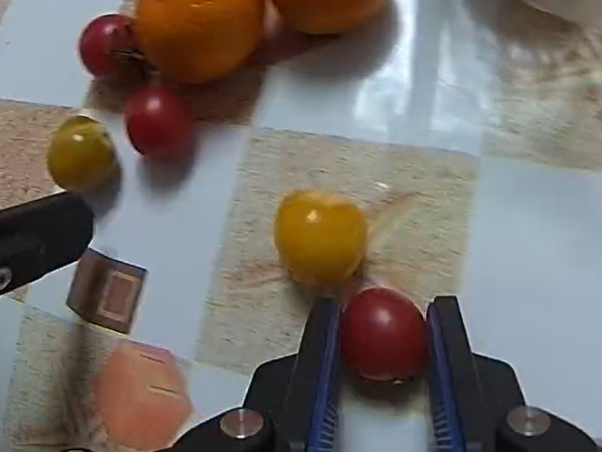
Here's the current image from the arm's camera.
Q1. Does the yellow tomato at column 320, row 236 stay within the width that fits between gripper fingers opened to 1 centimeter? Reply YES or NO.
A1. NO

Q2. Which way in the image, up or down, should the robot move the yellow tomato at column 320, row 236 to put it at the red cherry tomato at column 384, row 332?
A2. Down

